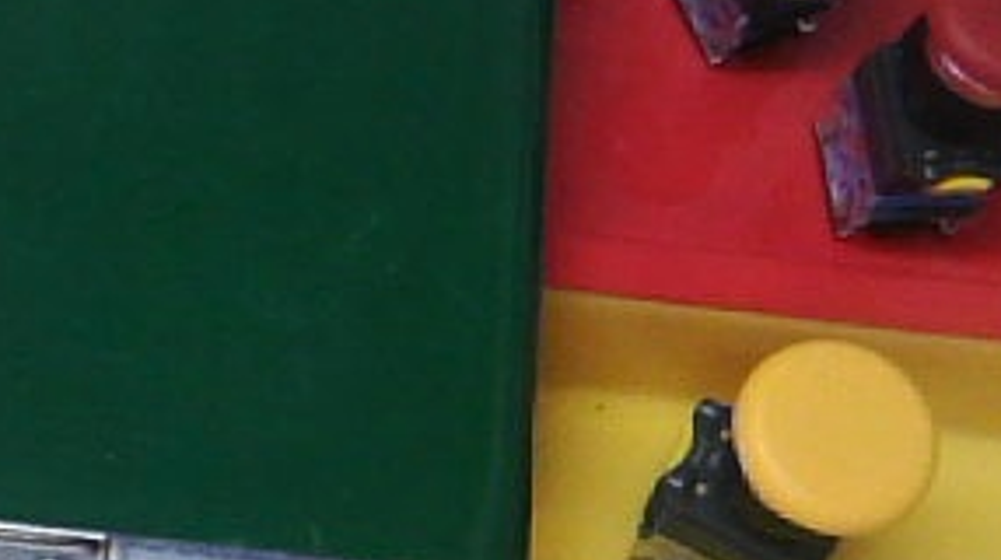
> What's the camera depth reading for the yellow button seen at (831, 425) in cm? Return JSON.
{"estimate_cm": 32.0}
> Measure the width of the yellow button seen at (831, 425) from the image. [cm] Return JSON.
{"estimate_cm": 3.7}
